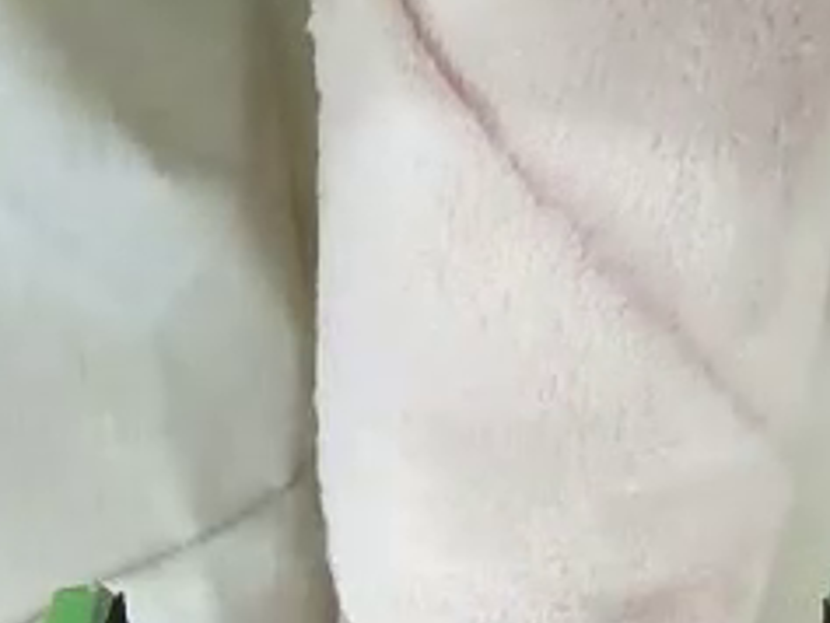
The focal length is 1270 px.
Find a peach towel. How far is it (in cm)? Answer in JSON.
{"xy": [565, 351], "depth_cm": 15.7}
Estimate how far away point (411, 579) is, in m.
0.18
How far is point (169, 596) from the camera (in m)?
0.22
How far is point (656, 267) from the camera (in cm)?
15.2
